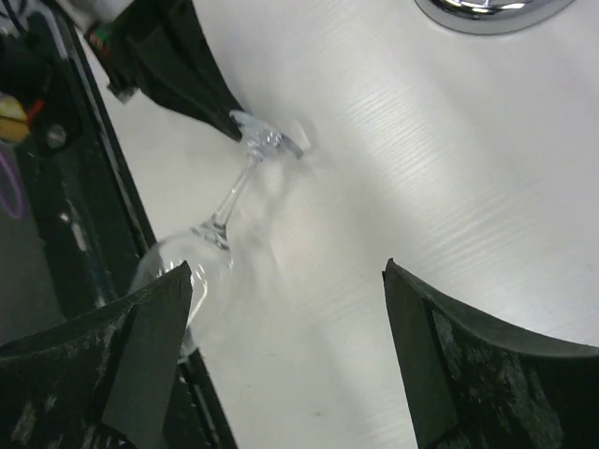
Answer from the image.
**Looking at this photo, what's the depth of the spot at pixel (x=473, y=30) in millimeters? Reply in plain English.**
Estimated at 291 mm.

**Check which of the spot at pixel (x=239, y=284) and the spot at pixel (x=548, y=261) is farther from the camera. Reply in plain English.**
The spot at pixel (x=239, y=284) is the more distant one.

**Could you check if the spot at pixel (x=528, y=46) is closer to the camera than 130 mm? Return a boolean.**
False

**Camera-to-spot at pixel (x=577, y=32) range in millimeters? Reply in plain English.**
It's 266 mm away.

**From this vantage point, how far off is the spot at pixel (x=383, y=309) in millimeters? Reply in plain English.**
297 mm from the camera.

**distance camera the spot at pixel (x=345, y=157)
(Unit: millimeters) Reply in plain English.**
The camera is 320 mm from the spot at pixel (x=345, y=157).

